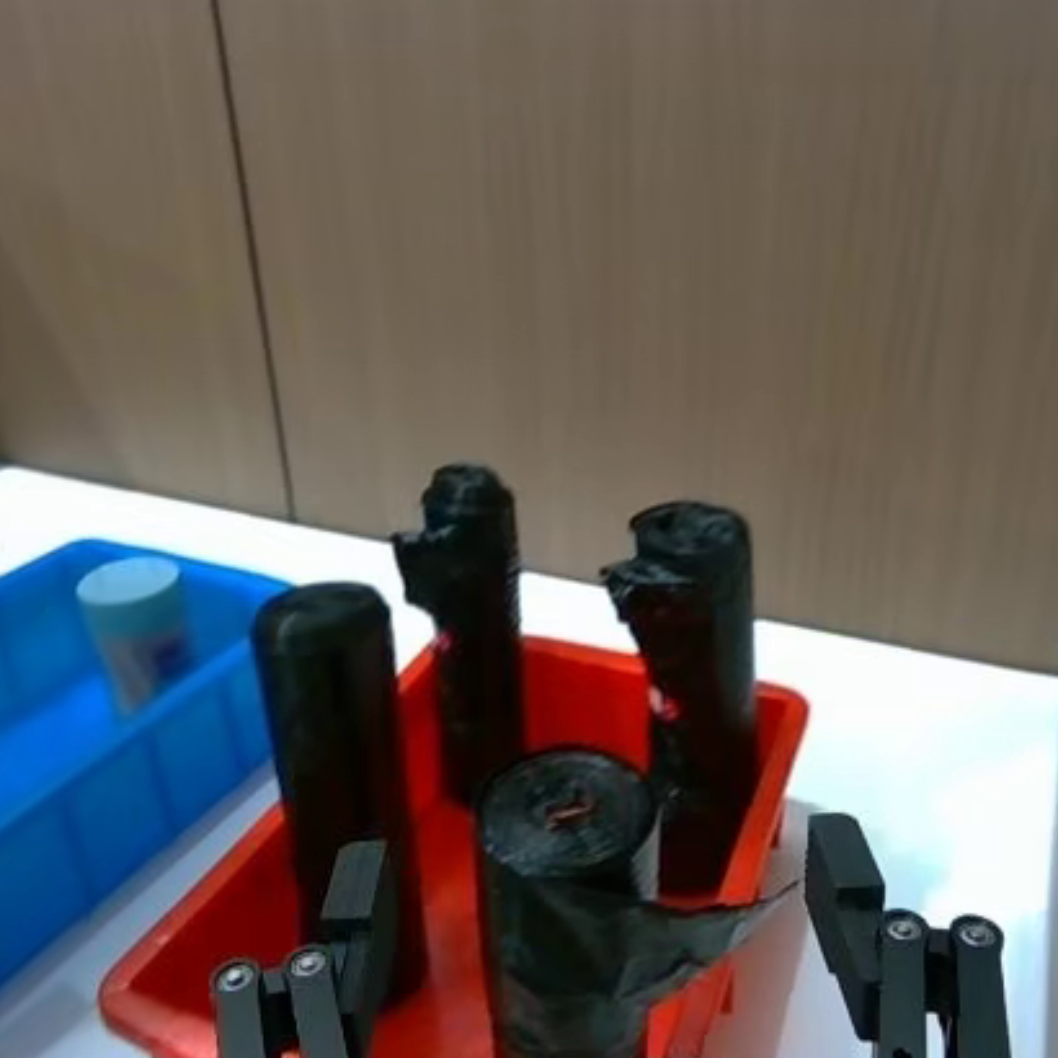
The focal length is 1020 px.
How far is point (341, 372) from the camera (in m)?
0.694
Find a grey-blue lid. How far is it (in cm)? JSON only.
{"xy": [130, 597], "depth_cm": 49.7}
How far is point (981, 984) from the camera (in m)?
0.128
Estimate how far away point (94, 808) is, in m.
0.414
